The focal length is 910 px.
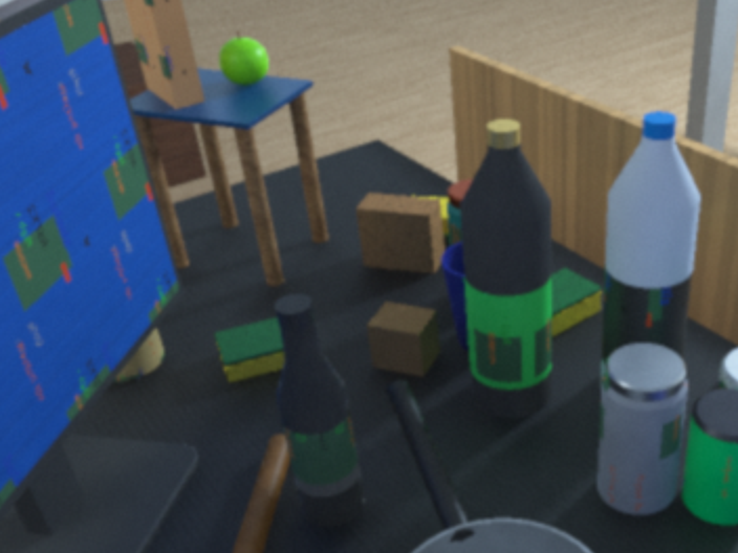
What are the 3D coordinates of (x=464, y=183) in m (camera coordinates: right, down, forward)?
(0.117, -0.111, 1.106)

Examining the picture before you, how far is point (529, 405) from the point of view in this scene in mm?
950

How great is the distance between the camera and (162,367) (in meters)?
1.114

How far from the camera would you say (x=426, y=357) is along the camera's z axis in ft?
3.406

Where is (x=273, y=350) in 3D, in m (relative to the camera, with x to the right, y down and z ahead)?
(-0.105, 0.087, 1.067)

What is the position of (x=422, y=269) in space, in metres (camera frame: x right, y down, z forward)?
(0.074, -0.009, 1.233)

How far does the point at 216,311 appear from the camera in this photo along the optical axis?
1209 mm

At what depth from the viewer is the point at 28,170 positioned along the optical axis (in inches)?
32.62

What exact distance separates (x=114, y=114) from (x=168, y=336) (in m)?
0.320

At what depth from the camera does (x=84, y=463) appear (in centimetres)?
96.6

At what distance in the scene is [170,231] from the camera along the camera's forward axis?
128.5 centimetres

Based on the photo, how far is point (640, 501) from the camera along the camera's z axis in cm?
79.9

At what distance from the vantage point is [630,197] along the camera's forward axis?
83.6 cm
